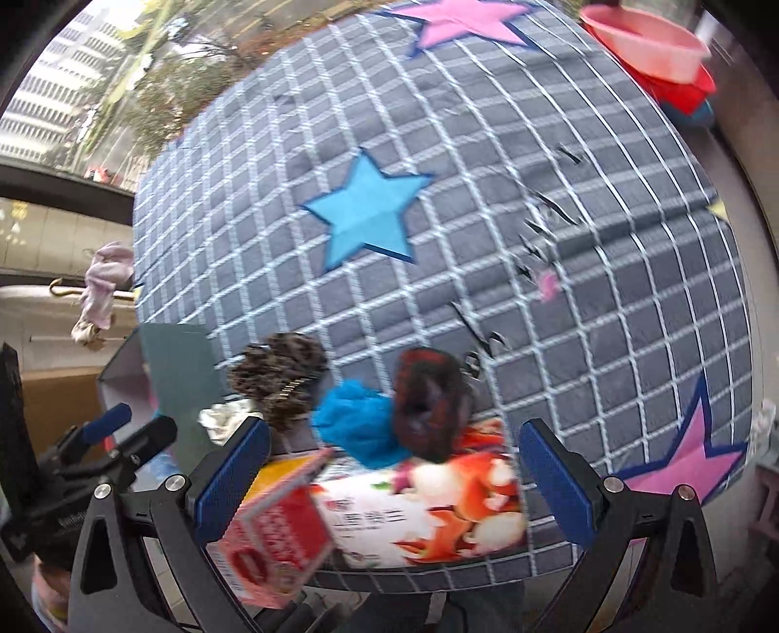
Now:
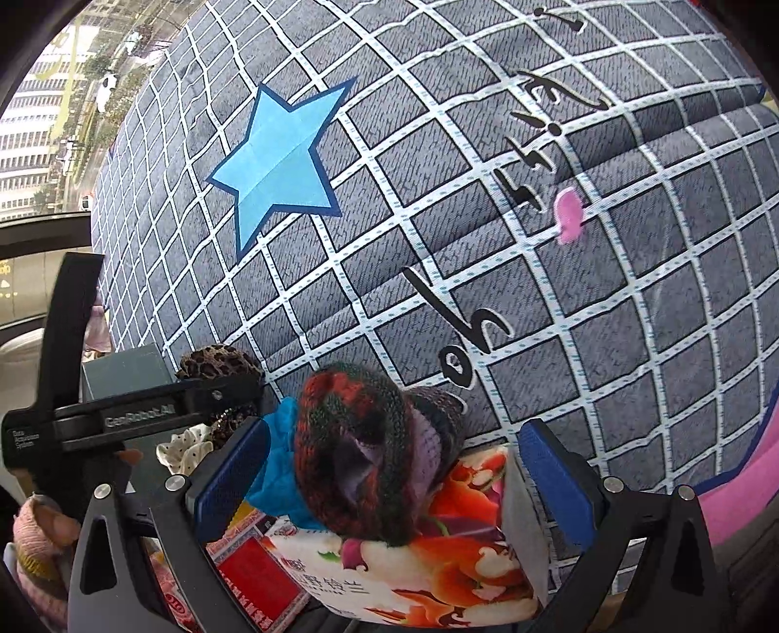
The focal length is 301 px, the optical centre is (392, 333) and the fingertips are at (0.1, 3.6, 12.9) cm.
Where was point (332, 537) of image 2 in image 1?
[385, 470]
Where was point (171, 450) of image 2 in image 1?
[216, 415]
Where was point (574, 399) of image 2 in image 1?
[541, 391]
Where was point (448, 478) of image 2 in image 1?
[464, 433]
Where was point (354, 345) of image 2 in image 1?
[410, 346]
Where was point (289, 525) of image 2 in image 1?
[342, 469]
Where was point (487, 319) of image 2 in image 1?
[494, 338]
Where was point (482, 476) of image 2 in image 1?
[488, 429]
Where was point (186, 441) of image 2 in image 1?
[229, 411]
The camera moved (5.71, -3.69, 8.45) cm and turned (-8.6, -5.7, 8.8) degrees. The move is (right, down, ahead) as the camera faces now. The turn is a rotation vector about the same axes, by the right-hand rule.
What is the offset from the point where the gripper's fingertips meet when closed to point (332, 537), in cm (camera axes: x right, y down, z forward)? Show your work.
Match in image 1: (385, 470)
Lens distortion: too large to triangulate
Depth ~ 12.3 cm
Right of the camera ~ -3.0 cm
Down from the camera ~ 10.2 cm
Offset = (right, down, depth) - fingertips = (-3.0, 10.2, 12.3) - (0.1, 3.6, 12.9) = (-3.1, 6.6, -0.6) cm
Between the fingers? no
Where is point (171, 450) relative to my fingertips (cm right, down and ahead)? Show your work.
Match in image 1: (216, 415)
Lens distortion: too large to triangulate
Depth ~ 19.4 cm
Right of the camera ~ -19.2 cm
Down from the camera ~ 10.2 cm
Offset = (right, down, depth) - fingertips = (-19.2, 10.2, 19.4) - (0.1, 3.6, 12.9) = (-19.3, 6.6, 6.5) cm
Between the fingers? no
